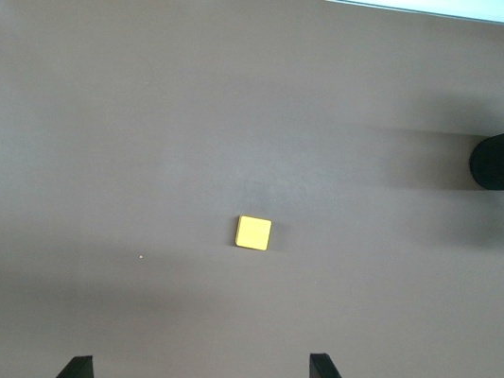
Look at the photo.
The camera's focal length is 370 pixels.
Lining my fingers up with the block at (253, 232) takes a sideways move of 2.3 in right.
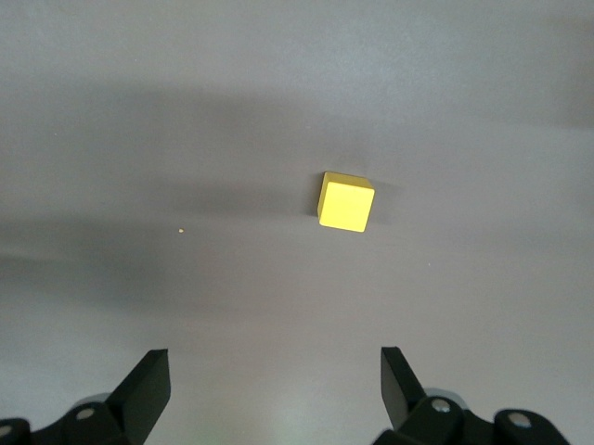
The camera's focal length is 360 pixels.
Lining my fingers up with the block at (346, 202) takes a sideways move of 2.4 in right.
